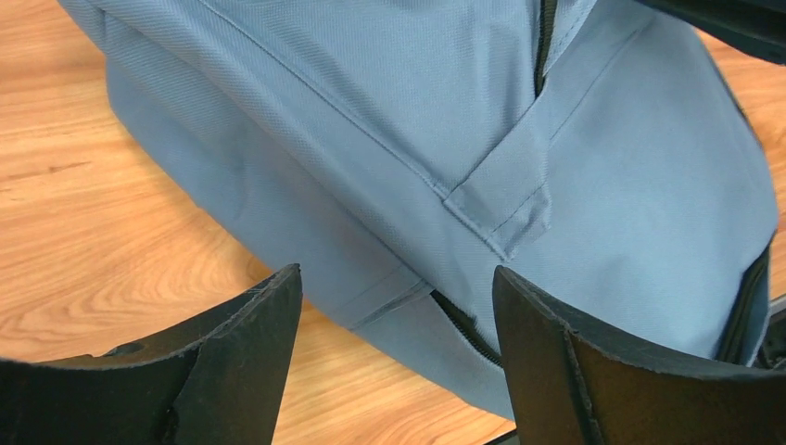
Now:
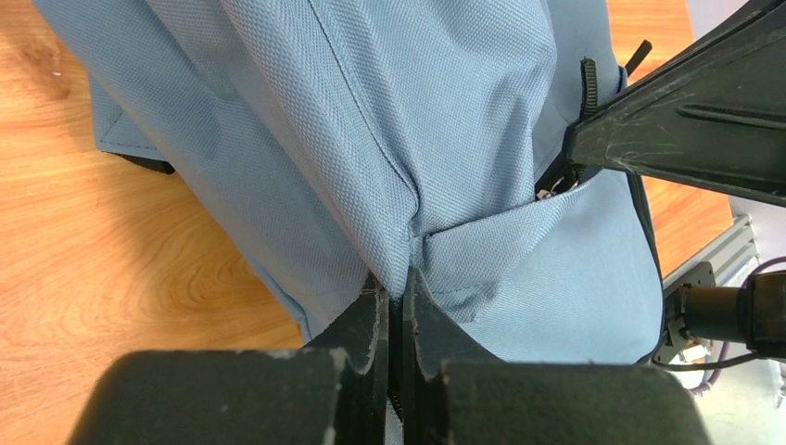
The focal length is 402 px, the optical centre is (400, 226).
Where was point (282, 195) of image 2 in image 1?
[285, 177]
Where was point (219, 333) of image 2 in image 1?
hidden
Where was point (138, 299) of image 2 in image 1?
[209, 274]
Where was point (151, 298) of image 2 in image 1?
[219, 274]
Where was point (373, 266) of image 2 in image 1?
moved
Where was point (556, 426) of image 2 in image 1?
on the gripper
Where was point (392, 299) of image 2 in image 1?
on the gripper
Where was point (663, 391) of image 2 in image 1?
on the gripper
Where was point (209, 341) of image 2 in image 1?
hidden
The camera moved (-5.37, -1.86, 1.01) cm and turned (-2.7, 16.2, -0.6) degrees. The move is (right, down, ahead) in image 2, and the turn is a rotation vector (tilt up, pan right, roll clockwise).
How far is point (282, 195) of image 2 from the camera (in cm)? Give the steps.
In image 1: (285, 177)
Lens distortion: small
Without the rotation = (285, 177) rotated by (2.7, -16.2, 0.6) degrees = (146, 147)
Disparity in x = 146 − 282 = -136 px
Pixels from centre = 146 − 400 = -254 px
Depth = (focal length × move right − pixels from centre × move ahead) / disparity = (402 × (-5.37) − (-254) × 1.01) / (-136) = (-2158.74 − (-256.54)) / (-136) = -1902.2 / (-136) = 14.0 cm
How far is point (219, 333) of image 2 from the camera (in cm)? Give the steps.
In image 1: hidden, so can't triangulate
Estimated depth ≈ 21.3 cm
